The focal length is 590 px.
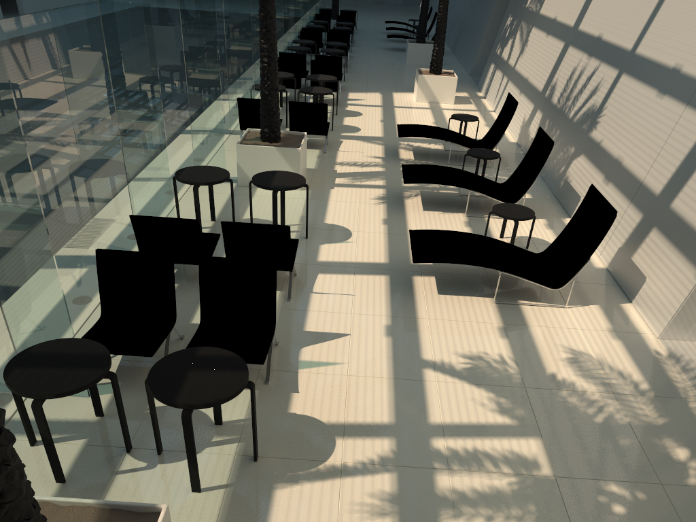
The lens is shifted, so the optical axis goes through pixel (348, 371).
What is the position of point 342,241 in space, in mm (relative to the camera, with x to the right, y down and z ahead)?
(-68, -1735, 7929)

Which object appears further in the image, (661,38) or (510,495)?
(661,38)

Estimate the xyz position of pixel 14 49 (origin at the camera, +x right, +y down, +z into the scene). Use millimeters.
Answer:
(-2511, -2420, 4463)

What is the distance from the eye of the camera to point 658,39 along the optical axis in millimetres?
7835

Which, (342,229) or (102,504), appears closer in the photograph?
(102,504)

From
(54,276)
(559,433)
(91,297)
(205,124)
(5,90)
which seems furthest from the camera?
(205,124)

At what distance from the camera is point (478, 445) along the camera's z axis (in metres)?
4.80

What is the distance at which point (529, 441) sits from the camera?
4.87m

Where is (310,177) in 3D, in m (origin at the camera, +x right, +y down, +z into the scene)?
(-0.64, -3.28, 10.02)

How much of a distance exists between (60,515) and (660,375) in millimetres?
5307

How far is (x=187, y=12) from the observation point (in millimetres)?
8257

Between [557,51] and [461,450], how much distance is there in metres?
10.2

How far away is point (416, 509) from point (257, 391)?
1.81 metres

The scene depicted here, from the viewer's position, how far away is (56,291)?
4419mm

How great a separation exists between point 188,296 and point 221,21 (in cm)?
682

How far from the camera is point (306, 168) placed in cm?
1017

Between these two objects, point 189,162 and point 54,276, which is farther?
point 189,162

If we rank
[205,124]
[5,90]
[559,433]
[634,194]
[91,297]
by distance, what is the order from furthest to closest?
[205,124] → [634,194] → [91,297] → [559,433] → [5,90]

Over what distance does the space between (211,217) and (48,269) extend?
4.14 m

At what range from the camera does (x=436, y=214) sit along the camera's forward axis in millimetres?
8932

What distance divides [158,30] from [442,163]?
218 inches

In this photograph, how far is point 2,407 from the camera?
4619 mm

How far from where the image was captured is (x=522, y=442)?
191 inches
